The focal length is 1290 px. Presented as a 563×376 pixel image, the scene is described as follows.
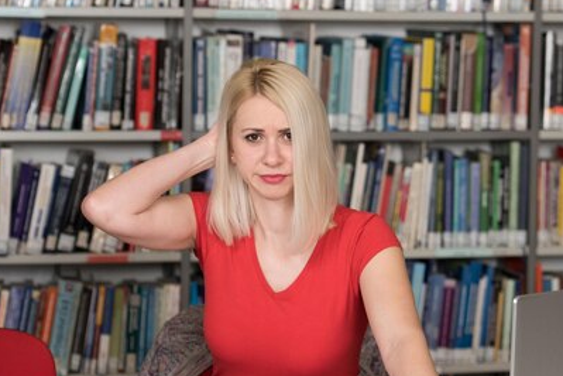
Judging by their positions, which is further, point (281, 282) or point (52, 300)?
point (52, 300)

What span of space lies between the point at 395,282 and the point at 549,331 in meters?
0.59

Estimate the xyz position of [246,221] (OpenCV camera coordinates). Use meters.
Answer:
(-0.07, 0.06, 2.52)

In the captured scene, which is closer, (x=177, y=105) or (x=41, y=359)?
(x=41, y=359)

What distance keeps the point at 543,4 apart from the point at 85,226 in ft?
4.99

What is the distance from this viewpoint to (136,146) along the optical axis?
13.0ft

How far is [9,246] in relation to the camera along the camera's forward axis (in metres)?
3.69

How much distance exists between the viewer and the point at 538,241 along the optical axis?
156 inches

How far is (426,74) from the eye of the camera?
151 inches

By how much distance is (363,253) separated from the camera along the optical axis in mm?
2444

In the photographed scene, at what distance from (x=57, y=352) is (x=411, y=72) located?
1324mm

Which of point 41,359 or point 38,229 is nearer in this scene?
point 41,359

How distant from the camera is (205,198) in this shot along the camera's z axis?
8.64ft

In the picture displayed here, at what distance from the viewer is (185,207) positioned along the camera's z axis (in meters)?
2.60

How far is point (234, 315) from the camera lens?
247cm

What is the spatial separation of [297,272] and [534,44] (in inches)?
65.5

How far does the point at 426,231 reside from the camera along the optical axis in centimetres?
389

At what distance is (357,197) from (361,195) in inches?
0.7

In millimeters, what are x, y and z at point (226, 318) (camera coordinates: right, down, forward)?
(-106, 250, 2471)

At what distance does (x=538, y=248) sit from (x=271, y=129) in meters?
1.74

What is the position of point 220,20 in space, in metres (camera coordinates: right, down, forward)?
(-0.18, -0.51, 3.93)
